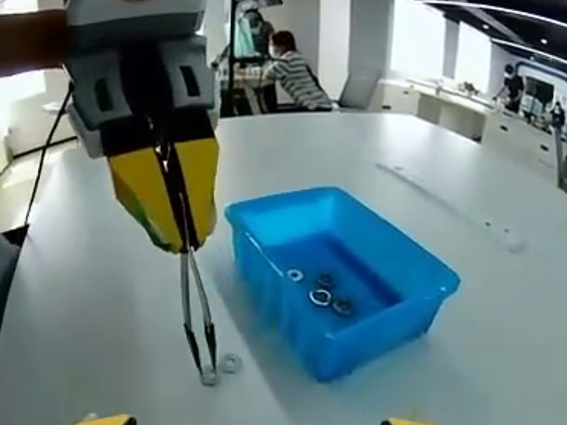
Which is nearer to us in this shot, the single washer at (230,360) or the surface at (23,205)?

The single washer at (230,360), I think.

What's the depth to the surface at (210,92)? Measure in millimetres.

Close to 159 millimetres.

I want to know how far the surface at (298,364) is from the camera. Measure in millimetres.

Its depth is about 197 millimetres.

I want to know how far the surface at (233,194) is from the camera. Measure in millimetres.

It's 425 millimetres away.

